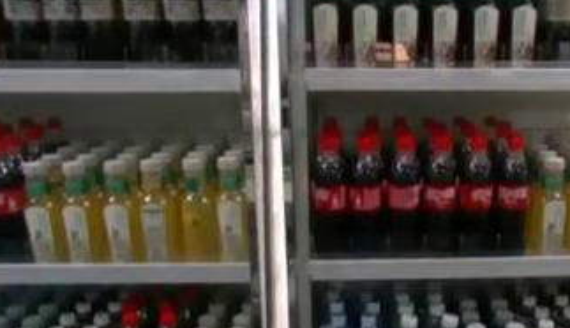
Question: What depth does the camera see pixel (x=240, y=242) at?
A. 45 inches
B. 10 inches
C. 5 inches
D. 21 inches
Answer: A. 45 inches

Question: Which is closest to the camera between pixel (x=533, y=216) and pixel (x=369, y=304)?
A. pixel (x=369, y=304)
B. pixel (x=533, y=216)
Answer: B. pixel (x=533, y=216)

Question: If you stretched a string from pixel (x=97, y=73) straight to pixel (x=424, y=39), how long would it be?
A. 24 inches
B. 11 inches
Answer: A. 24 inches

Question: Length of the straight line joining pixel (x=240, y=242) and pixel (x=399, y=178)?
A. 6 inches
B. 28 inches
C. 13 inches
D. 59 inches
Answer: C. 13 inches

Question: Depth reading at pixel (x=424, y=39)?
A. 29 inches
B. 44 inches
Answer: B. 44 inches

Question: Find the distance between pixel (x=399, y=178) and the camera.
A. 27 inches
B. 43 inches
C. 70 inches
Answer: B. 43 inches

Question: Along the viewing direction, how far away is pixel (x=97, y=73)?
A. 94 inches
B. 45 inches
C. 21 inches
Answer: B. 45 inches

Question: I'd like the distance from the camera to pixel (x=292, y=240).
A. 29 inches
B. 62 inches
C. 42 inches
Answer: C. 42 inches

